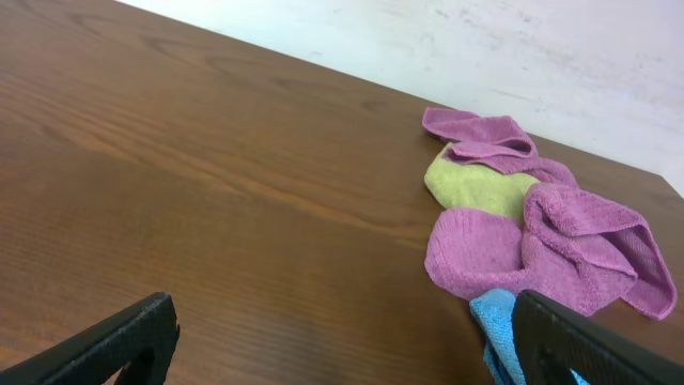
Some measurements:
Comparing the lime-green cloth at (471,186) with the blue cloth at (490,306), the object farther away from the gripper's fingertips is the lime-green cloth.
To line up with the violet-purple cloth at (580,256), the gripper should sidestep right.
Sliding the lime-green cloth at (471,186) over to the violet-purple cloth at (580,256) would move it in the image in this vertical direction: down.
